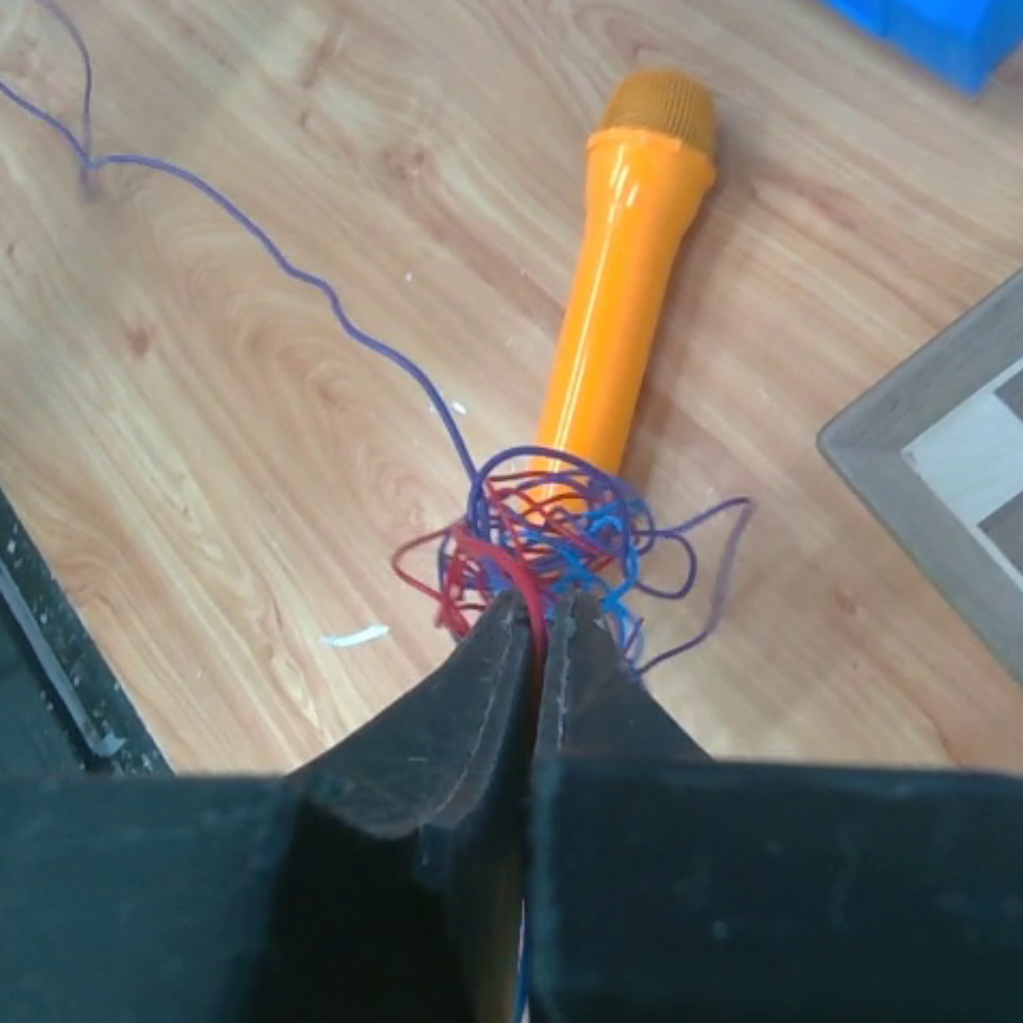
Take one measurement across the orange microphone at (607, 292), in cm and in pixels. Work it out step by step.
Real span ≈ 14.3 cm
Edge pixels: (556, 449), (679, 74)
Span in pixels = sqrt((679 - 556)^2 + (449 - 74)^2) = 395 px
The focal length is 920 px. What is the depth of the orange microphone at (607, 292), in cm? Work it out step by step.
Distance from the camera = focal length * real span / span in pixels = 920 * 14.3 / 395 = 33.3 cm
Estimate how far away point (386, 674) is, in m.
0.38
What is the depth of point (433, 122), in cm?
42.3
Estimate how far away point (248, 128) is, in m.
0.47
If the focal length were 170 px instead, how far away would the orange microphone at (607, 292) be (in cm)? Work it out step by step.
Distance from the camera = focal length * real span / span in pixels = 170 * 14.3 / 395 = 6.2 cm
